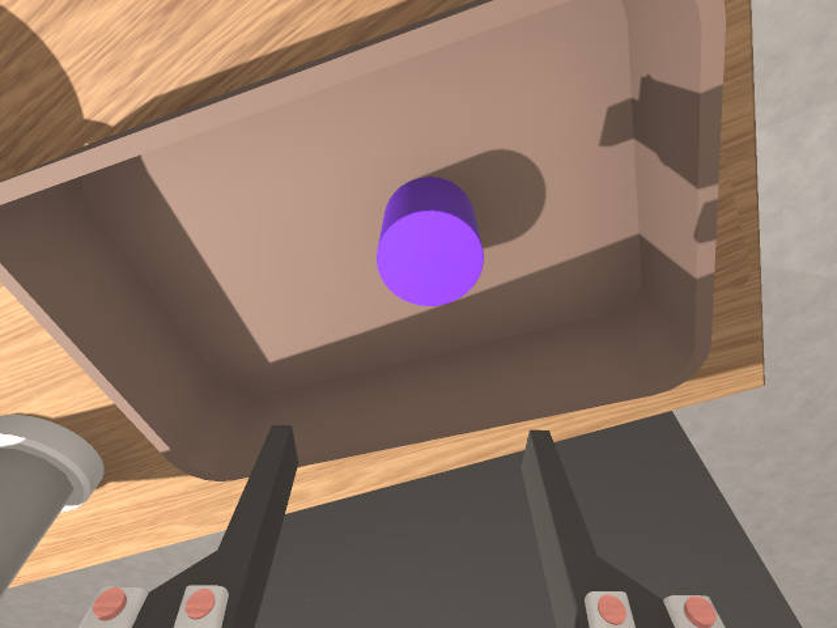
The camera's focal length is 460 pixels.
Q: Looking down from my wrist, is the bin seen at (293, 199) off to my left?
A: yes
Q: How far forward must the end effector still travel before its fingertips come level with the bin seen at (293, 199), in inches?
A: 5.8 inches
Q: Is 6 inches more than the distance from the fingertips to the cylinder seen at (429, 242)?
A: yes
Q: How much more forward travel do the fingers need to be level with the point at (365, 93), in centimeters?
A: 14.7 centimeters
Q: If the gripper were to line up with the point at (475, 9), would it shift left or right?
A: right
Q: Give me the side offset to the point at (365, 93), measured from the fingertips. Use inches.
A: left 0.9 inches
